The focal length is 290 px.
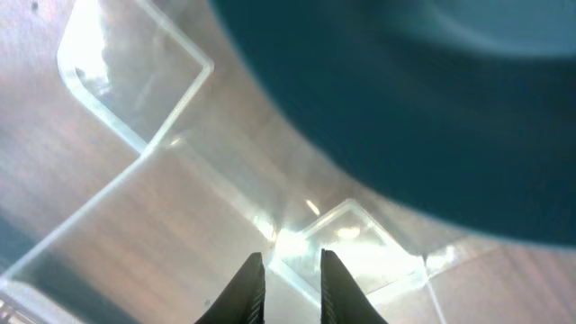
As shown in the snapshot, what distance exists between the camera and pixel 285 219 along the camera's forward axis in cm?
18.4

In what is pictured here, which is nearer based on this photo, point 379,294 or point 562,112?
point 562,112

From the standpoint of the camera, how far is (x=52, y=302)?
1.005 ft

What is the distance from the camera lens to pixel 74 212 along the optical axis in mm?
234

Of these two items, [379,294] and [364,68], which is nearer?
[364,68]

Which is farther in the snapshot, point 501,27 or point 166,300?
point 166,300

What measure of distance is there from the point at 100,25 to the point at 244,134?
0.096 meters

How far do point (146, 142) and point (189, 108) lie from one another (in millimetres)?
42

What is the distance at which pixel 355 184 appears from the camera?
0.161m

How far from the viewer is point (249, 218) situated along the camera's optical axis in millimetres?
191

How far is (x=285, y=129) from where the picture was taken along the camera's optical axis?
156mm

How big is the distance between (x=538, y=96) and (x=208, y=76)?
146 mm

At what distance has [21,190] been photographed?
9.30 inches

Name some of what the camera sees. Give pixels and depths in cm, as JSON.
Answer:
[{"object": "blue bowl", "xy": [433, 108], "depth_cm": 12.2}]

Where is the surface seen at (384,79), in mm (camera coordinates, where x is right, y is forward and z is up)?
(42, 123, 34)

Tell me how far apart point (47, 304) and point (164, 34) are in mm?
326

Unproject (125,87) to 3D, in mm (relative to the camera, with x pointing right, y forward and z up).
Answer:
(-93, 169, 43)

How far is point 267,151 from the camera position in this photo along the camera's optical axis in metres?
0.165
